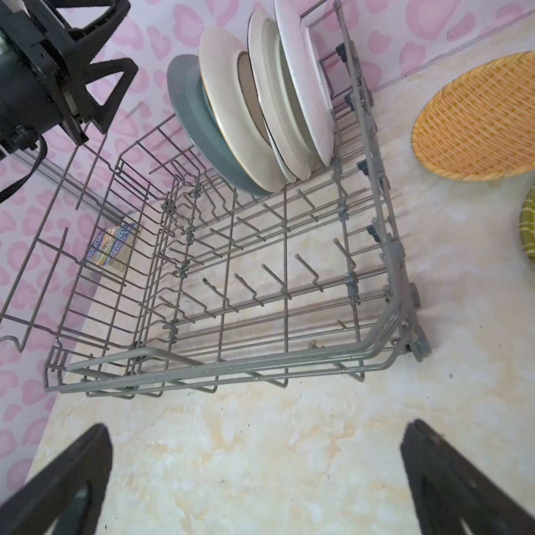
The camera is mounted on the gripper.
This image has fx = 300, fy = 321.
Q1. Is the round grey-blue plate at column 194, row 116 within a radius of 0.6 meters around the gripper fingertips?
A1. yes

